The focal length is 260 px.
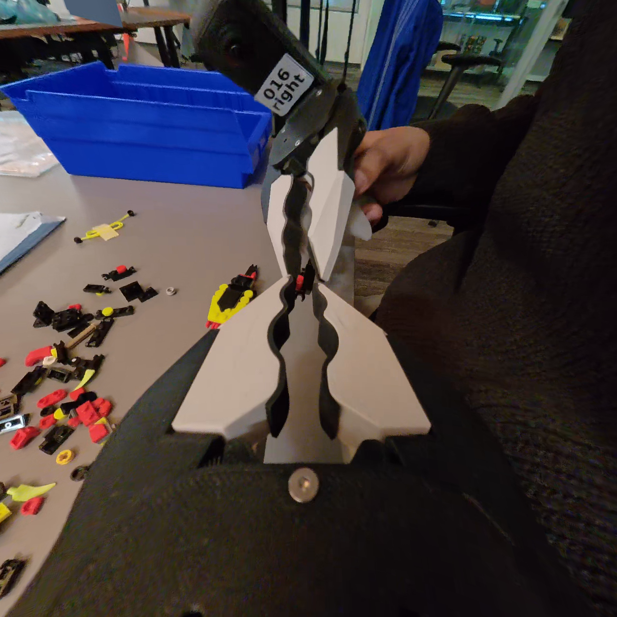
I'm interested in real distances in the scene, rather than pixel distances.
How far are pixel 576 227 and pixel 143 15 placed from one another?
407.5cm

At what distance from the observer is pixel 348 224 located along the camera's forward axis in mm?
174

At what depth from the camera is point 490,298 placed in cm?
16.4

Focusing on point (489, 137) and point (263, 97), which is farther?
point (489, 137)

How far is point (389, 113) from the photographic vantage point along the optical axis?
1.302 meters

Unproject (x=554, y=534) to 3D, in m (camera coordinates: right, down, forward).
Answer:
(0.084, 0.077, 0.088)

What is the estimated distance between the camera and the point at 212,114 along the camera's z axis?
1.022 feet

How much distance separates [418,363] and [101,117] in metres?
0.455

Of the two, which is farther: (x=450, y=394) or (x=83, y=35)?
(x=83, y=35)

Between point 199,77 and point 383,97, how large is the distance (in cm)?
121.3

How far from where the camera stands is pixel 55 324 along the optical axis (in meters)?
0.212

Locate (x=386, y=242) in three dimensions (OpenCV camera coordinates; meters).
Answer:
(0.460, -0.390, 1.528)

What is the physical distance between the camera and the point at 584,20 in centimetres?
16.0

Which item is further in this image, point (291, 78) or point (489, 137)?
point (489, 137)

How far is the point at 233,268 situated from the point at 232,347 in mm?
207

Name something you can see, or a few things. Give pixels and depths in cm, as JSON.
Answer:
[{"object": "yellow-black model", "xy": [230, 302], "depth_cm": 22.1}, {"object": "counter", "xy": [187, 233], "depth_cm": 31.3}]

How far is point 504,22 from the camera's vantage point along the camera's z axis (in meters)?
3.785

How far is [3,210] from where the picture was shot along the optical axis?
324 mm
